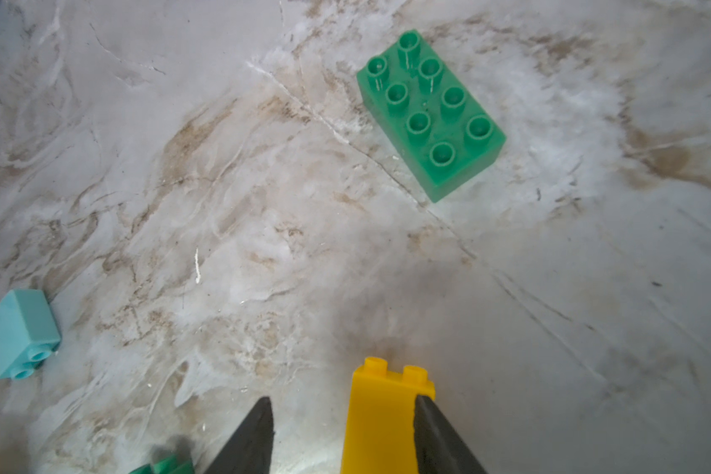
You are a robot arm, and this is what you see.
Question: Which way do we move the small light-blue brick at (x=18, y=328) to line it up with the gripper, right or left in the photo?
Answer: right

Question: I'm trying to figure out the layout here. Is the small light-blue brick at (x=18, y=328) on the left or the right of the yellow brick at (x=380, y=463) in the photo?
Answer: left

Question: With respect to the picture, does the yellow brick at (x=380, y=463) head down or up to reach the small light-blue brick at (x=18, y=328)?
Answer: up

